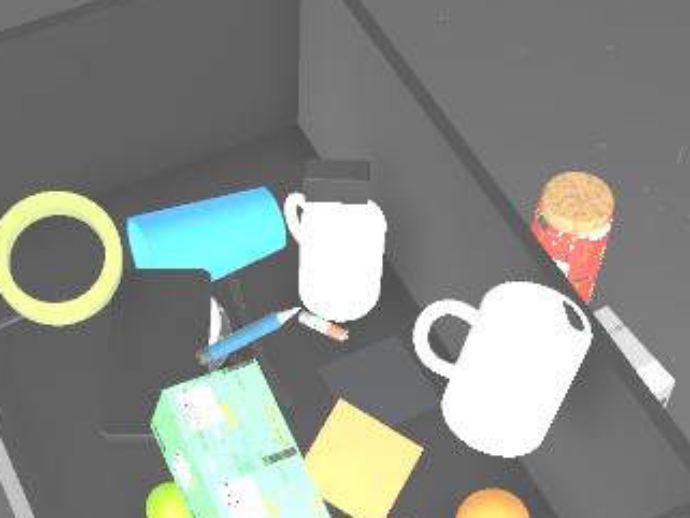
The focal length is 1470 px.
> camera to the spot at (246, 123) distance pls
1.38m.
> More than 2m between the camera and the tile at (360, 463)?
No.
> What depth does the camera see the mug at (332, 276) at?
1.22m.
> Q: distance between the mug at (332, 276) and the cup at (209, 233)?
0.11m.
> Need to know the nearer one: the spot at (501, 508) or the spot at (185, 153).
The spot at (501, 508).
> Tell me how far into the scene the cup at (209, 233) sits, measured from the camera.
1.17m.
